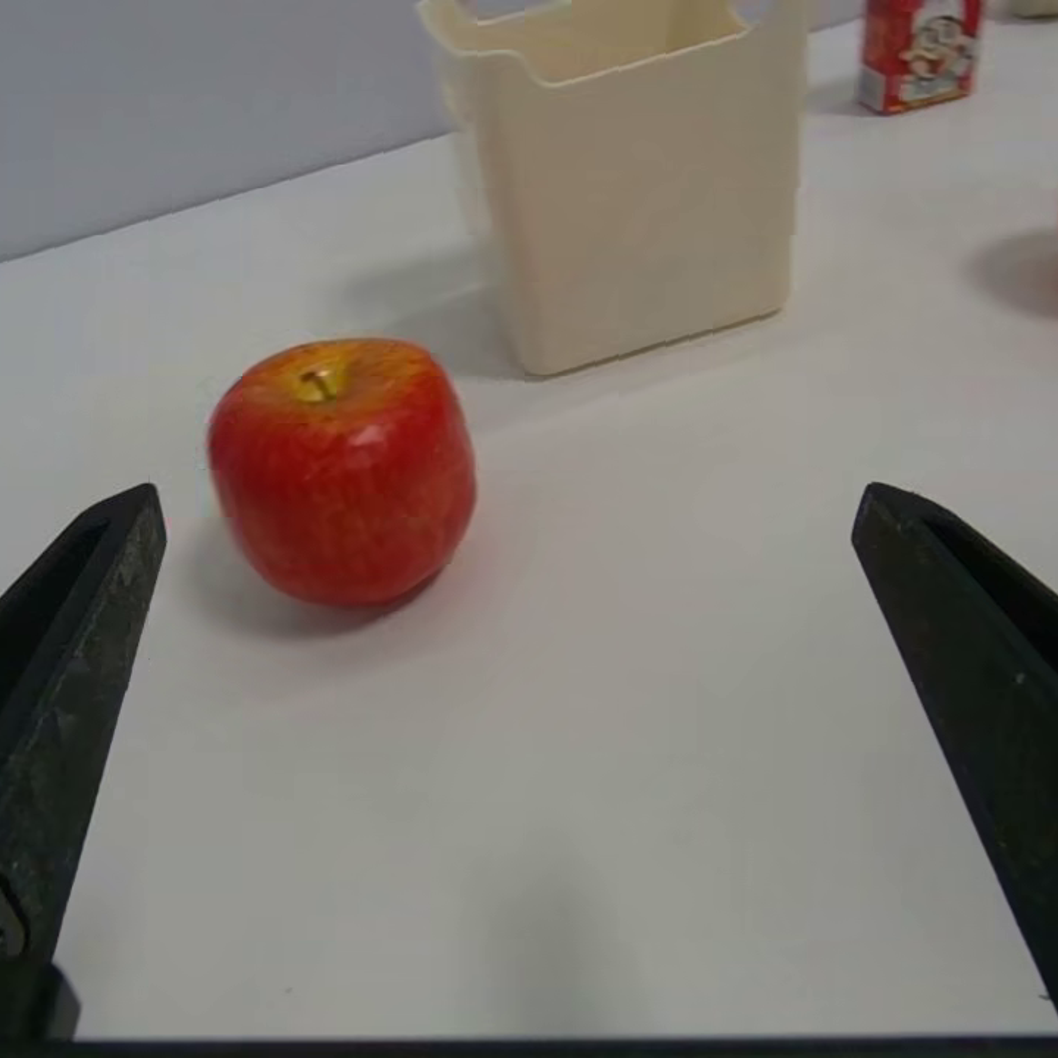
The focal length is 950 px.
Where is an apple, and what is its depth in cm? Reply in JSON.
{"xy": [343, 465], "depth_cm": 24.3}
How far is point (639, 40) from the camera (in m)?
0.377
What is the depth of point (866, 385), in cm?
32.2
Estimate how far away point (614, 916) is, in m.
0.201
